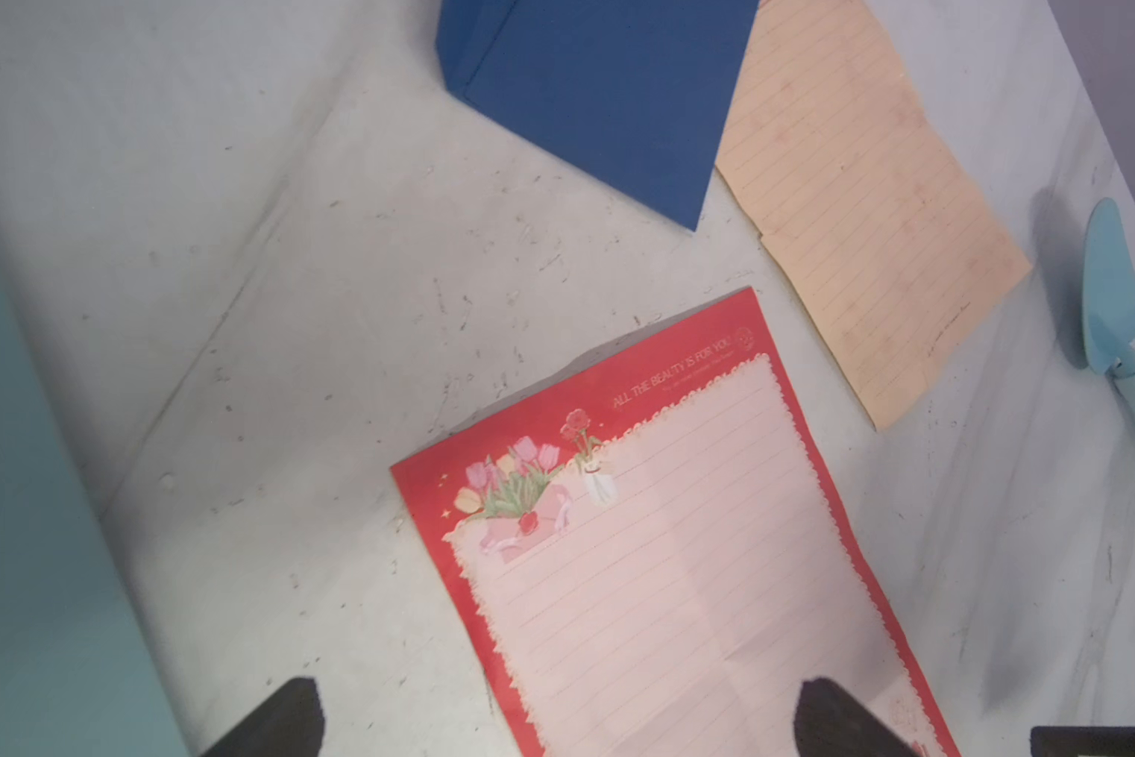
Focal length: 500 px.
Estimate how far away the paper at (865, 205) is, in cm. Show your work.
True size ~ 18.3 cm
Opposite edges: (754, 26), (954, 348)
Apparent size = sqrt((954 - 754)**2 + (348 - 26)**2) = 379 px
Depth = focal length * true size / apparent size = 500 * 18.3 / 379 = 24.1 cm
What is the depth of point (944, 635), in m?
0.249
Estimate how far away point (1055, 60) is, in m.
0.322
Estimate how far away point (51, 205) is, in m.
0.146
